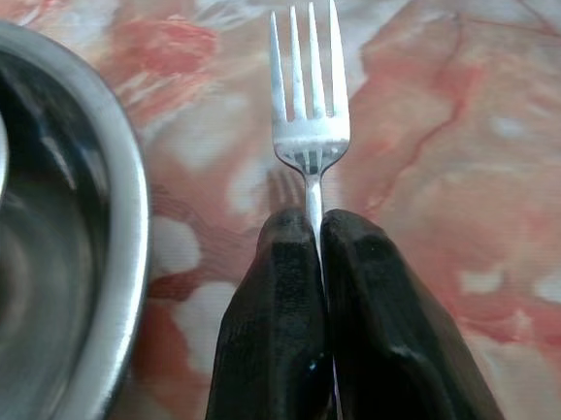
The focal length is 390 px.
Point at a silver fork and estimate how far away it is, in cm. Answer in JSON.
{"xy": [310, 144], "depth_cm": 12.7}
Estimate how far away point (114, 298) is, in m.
0.08
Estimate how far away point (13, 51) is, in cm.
11.6
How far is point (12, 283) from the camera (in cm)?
11.8
